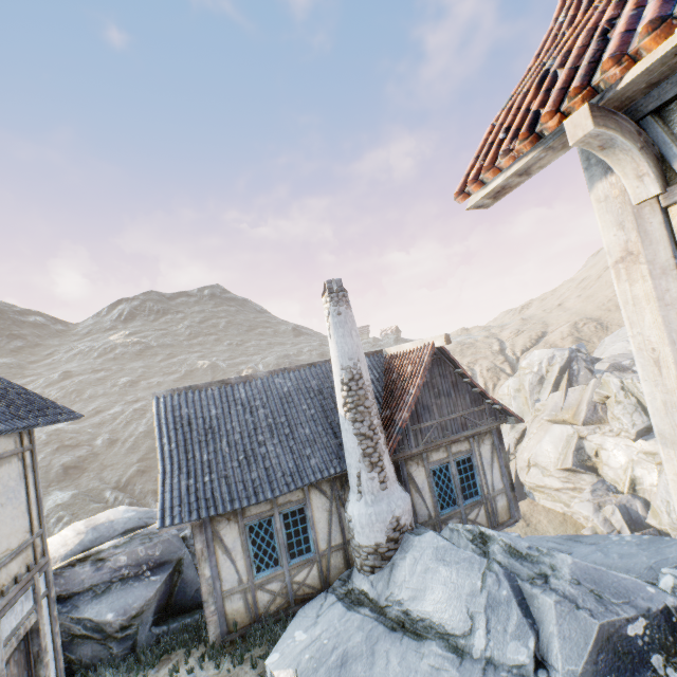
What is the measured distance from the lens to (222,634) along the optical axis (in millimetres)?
7820

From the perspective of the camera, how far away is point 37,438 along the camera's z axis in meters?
38.7

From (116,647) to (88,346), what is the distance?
84.5 meters

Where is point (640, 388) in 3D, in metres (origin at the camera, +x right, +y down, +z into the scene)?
(23.48, 3.91, 26.31)

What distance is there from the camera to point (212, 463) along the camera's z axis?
340 inches

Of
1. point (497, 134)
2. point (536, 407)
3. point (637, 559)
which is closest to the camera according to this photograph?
point (497, 134)

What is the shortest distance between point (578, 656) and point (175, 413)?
9.77 metres

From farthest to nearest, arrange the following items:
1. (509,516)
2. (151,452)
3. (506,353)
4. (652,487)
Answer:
(506,353), (151,452), (652,487), (509,516)

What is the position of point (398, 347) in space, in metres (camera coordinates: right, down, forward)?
(2.06, 0.31, 11.69)

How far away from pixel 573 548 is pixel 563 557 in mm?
3202

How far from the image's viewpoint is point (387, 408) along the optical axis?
10383 millimetres

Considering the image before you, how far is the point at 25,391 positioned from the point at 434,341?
10.5 metres

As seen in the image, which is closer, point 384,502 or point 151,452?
point 384,502

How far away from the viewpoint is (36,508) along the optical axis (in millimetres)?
7145

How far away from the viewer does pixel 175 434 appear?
9.08 meters

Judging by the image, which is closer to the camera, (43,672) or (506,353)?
(43,672)

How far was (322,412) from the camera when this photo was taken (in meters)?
10.3

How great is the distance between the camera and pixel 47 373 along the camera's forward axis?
63.9 metres

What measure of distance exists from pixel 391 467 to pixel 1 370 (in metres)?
84.5

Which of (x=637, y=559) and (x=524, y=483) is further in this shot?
(x=524, y=483)

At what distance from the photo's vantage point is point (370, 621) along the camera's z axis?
7.07m

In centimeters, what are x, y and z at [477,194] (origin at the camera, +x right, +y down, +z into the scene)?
(121, -126, 296)

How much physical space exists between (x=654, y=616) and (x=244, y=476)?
8.11 m
